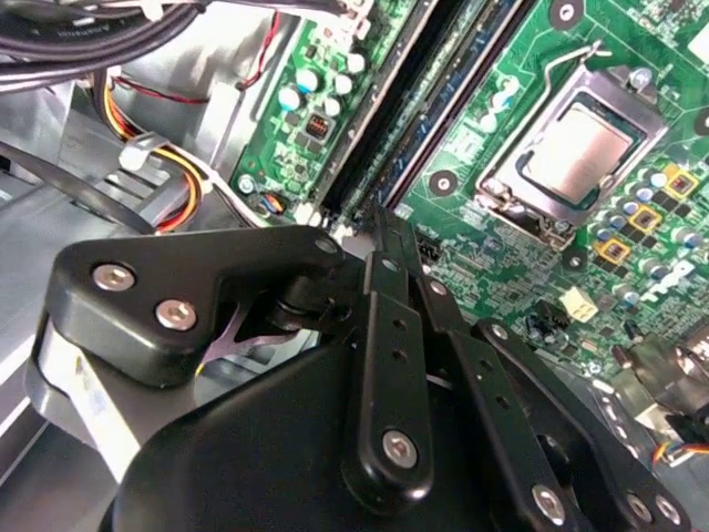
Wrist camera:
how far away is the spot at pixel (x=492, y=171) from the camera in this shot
18.3 cm
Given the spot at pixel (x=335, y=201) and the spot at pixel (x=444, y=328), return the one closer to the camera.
the spot at pixel (x=444, y=328)
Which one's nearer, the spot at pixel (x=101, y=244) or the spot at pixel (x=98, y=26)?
the spot at pixel (x=101, y=244)
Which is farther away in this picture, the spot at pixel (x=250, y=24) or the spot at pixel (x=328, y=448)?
the spot at pixel (x=250, y=24)
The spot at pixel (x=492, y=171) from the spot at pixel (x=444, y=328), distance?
9.7 cm
